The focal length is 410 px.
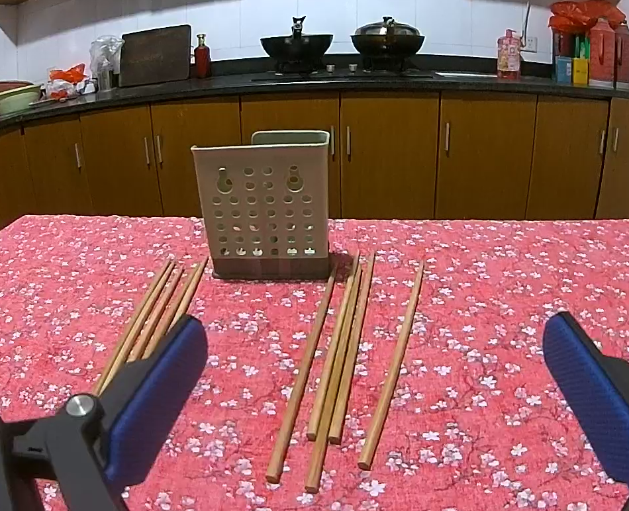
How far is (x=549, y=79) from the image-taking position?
1.62m

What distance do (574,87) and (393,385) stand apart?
1.65 m

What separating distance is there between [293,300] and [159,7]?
207.9cm

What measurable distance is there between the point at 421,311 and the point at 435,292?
0.04m

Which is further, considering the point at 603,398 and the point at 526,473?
the point at 526,473

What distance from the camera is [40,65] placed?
6.237 feet

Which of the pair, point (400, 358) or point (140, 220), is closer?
point (400, 358)

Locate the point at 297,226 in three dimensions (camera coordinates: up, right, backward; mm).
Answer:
(28, -17, -404)

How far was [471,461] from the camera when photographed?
0.708ft

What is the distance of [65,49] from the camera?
186.1 centimetres

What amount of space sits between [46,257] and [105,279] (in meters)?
0.14

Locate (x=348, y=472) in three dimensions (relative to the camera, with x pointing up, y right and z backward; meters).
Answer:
(-0.132, 0.016, -0.221)

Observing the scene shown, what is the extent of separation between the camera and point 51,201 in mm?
1666

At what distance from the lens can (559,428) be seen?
221 mm

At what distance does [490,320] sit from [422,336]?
0.07 metres

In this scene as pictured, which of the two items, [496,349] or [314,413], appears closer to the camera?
[314,413]

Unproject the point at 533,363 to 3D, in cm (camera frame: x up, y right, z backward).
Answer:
(-9.1, 17.0, -28.2)

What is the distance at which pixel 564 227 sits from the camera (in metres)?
0.51

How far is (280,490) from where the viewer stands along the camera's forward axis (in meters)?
0.21

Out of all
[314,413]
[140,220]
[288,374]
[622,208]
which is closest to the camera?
[314,413]

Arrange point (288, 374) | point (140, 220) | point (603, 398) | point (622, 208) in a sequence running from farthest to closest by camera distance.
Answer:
point (622, 208) → point (140, 220) → point (288, 374) → point (603, 398)

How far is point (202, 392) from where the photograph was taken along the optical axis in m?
0.29

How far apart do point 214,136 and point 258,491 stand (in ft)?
4.78
